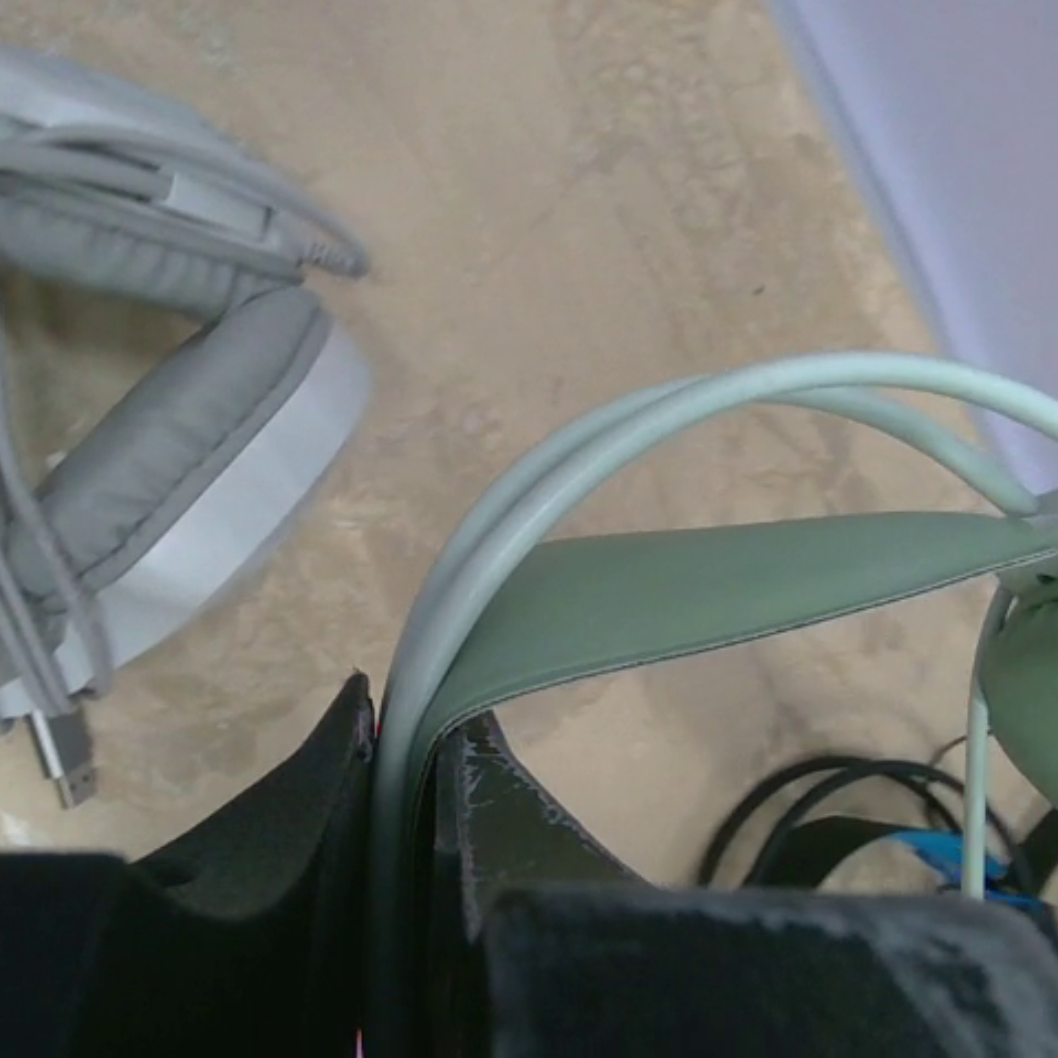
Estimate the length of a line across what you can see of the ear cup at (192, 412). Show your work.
Physical span ≈ 9.0 cm
Edges: (64, 548), (307, 292)
Span in pixels = √((307 − 64)² + (548 − 292)²) = 353 px
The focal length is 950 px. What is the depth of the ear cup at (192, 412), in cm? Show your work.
Depth = focal length × physical span / span in pixels = 950 × 9.0 / 353 = 24.2 cm
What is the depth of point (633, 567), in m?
0.14
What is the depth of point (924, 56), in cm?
41.0
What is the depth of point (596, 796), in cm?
40.1
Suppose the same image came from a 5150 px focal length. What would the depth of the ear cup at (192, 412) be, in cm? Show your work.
Depth = focal length × physical span / span in pixels = 5150 × 9.0 / 353 = 131.3 cm
